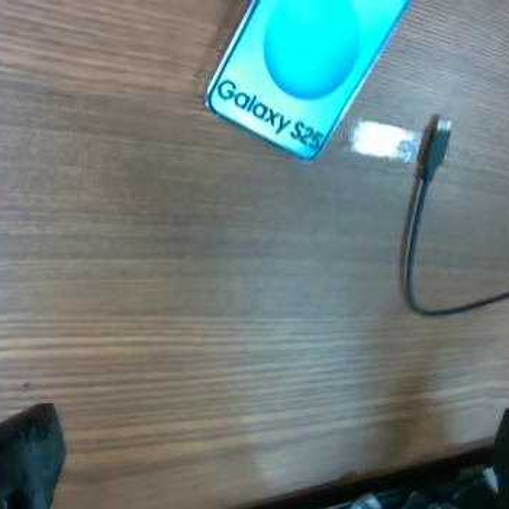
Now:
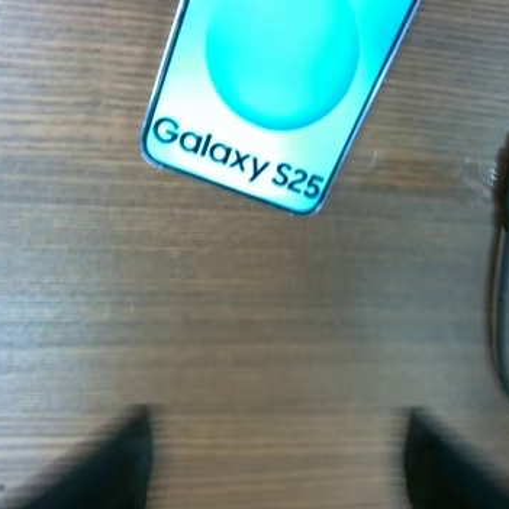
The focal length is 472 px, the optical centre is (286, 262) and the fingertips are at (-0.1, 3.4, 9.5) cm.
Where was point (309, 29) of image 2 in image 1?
[330, 29]
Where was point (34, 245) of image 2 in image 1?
[104, 171]
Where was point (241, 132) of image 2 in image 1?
[277, 97]
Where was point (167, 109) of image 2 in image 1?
[230, 74]
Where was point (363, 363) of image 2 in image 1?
[322, 277]
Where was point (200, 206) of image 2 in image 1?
[234, 149]
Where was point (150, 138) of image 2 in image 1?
[214, 94]
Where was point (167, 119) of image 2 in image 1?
[229, 82]
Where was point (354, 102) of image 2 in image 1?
[351, 84]
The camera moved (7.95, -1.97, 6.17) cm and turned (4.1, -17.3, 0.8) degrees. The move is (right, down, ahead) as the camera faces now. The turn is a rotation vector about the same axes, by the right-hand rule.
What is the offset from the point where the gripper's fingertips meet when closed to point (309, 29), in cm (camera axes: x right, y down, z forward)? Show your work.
Match in image 1: (330, 29)
Lens distortion: small
With the camera's turn undone = (330, 29) rotated by (-4.1, 17.3, -0.8) degrees = (475, 52)
Disparity in x = 475 − 309 = 166 px
Pixels from centre = 475 − 286 = 189 px
Depth = (focal length × move right − pixels from centre × move ahead) / disparity = (472 × 7.95 − 189 × 6.17) / 166 = (3752.4 − 1166.13) / 166 = 2586.27 / 166 = 15.6 cm
Right of the camera = (x − centre x) × depth / focal length = (309 − 286) × 15.6 / 472 = 0.8 cm
Down from the camera = (y − centre y) × depth / focal length = (29 − 262) × 15.6 / 472 = -7.7 cm
From the fingertips = (right, down, depth) − fingertips = (0.8, -7.7, 15.6) − (-0.1, 3.4, 9.5) = (0.9, -11.1, 6.1) cm
Between the fingers? no
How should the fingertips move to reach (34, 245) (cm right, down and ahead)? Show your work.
Match in image 1: (104, 171)
Lens distortion: small
With the camera's turn undone = (104, 171) rotated by (-4.1, 17.3, -0.8) degrees = (255, 212)
Disparity in x = 255 − 34 = 221 px
Pixels from centre = 255 − 286 = -31 px
Depth = (focal length × move right − pixels from centre × move ahead) / disparity = (472 × 7.95 − (-31) × 6.17) / 221 = (3752.4 − (-191.27)) / 221 = 3943.67 / 221 = 17.8 cm
Right of the camera = (x − centre x) × depth / focal length = (34 − 286) × 17.8 / 472 = -9.5 cm
Down from the camera = (y − centre y) × depth / focal length = (245 − 262) × 17.8 / 472 = -0.6 cm
From the fingertips = (right, down, depth) − fingertips = (-9.5, -0.6, 17.8) − (-0.1, 3.4, 9.5) = (-9.4, -4.0, 8.3) cm
Between the fingers? no
